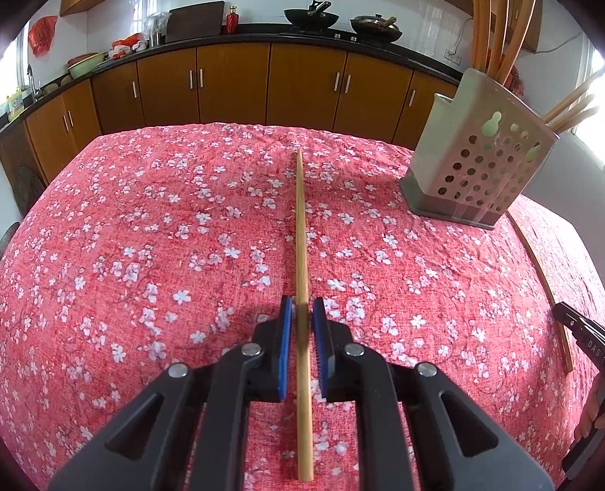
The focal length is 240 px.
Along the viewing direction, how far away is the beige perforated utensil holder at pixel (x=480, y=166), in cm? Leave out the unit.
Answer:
15.3
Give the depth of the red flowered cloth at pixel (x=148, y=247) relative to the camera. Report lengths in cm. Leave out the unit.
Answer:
14.1
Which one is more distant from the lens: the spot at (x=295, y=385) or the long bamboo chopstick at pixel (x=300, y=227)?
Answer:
long bamboo chopstick at pixel (x=300, y=227)
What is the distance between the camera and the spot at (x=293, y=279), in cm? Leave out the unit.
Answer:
14.2
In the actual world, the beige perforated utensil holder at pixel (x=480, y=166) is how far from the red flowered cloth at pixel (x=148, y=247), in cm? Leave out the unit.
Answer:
27.0
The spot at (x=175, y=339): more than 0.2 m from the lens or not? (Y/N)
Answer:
N
